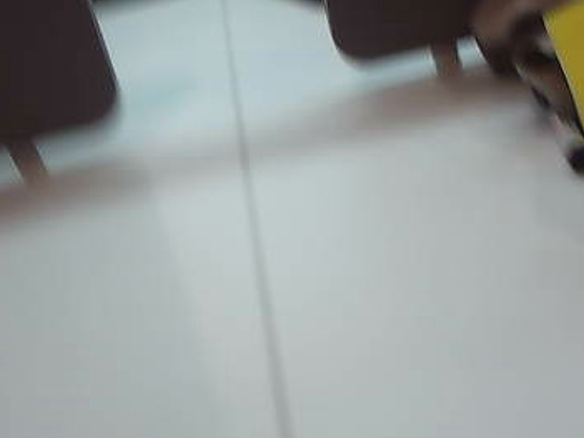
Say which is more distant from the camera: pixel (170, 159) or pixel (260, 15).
pixel (260, 15)
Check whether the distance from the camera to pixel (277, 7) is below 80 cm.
no
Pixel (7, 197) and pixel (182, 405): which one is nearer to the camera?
pixel (182, 405)
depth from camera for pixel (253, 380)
around 38.2 cm
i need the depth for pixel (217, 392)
around 38.1 cm
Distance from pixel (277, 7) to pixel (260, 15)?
around 3.4 cm
